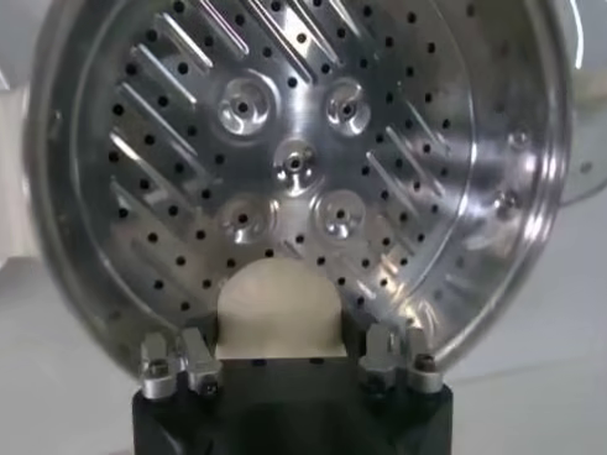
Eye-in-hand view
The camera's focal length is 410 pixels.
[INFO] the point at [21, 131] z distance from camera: 18.0 centimetres
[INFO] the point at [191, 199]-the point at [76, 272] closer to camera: The point at [76, 272]
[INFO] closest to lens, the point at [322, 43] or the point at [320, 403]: The point at [320, 403]
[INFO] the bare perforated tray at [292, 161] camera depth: 27.9 centimetres
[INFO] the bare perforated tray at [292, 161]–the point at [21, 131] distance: 15.9 centimetres
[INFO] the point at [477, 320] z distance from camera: 27.3 centimetres
